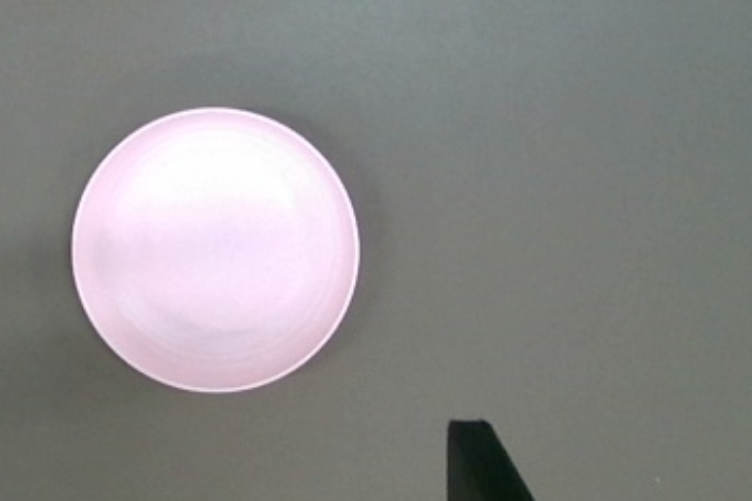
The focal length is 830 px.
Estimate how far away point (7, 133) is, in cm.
59.3
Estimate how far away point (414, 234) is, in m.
0.59
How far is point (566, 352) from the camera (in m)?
0.59
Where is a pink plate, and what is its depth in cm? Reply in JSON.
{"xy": [217, 230], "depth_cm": 58.8}
